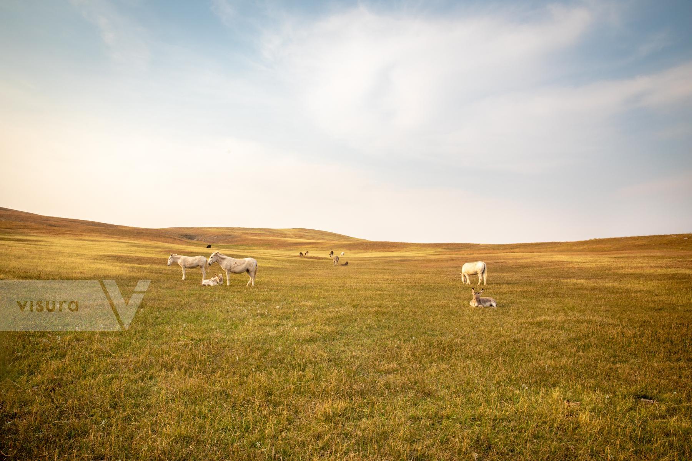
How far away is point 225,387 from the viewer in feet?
22.9

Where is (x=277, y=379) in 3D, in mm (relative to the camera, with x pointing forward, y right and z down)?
(7367, -1656, 3624)

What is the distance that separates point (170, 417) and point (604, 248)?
85997 mm

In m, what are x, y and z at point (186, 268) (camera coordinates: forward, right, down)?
(27.77, -14.57, 3.46)

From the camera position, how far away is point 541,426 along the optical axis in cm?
589

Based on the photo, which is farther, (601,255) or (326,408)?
(601,255)

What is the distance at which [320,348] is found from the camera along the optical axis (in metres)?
9.83

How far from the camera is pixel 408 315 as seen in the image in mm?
14578

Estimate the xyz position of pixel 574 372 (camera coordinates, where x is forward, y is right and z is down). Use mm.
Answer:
(8211, 6180, 3831)

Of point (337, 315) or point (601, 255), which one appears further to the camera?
point (601, 255)

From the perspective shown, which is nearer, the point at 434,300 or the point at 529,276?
the point at 434,300

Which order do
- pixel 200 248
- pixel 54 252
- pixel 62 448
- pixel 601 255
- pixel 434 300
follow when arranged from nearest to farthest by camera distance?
pixel 62 448 → pixel 434 300 → pixel 54 252 → pixel 601 255 → pixel 200 248

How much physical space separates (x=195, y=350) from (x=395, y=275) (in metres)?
27.0

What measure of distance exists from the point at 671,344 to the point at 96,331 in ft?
63.8

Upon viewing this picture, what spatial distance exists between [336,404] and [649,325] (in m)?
14.2

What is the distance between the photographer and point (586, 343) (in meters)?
10.7

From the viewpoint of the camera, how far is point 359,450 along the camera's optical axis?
5180 mm

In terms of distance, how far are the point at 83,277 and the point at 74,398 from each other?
17.5 m

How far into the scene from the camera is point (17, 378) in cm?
680

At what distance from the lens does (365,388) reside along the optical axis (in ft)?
23.4

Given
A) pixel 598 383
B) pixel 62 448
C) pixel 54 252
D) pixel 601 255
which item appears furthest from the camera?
pixel 601 255

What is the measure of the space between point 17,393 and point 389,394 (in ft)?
25.3

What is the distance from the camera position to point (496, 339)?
1096 cm
